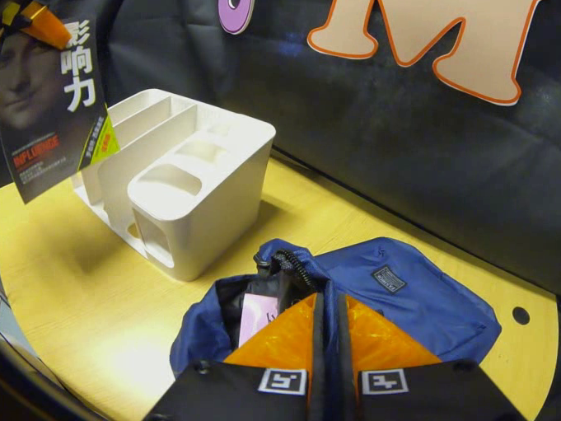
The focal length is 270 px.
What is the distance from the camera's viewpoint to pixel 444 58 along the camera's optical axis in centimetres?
25.3

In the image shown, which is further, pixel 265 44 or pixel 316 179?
pixel 316 179

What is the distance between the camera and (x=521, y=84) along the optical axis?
200mm

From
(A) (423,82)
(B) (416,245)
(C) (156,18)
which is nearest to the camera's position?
(A) (423,82)

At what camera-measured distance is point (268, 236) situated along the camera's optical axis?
1.465 feet

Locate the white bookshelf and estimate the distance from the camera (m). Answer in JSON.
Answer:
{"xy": [175, 185], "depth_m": 0.319}

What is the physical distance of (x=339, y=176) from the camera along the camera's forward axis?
1.780ft

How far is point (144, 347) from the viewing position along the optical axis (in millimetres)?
244

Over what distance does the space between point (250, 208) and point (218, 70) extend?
432 mm

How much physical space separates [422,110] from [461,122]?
0.07 m

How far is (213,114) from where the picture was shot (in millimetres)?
425

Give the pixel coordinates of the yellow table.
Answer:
(77, 308)

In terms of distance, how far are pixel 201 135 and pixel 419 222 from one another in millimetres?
440

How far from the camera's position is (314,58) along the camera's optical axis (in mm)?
390

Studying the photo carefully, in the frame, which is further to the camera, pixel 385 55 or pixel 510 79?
pixel 385 55

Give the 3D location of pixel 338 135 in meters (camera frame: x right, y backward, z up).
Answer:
(0.109, -0.471, 0.162)

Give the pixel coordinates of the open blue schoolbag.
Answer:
[399, 288]

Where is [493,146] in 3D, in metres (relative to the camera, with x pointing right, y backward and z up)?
(0.316, -0.287, 0.104)

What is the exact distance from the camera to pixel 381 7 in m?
0.25

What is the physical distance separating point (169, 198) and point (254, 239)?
183 mm
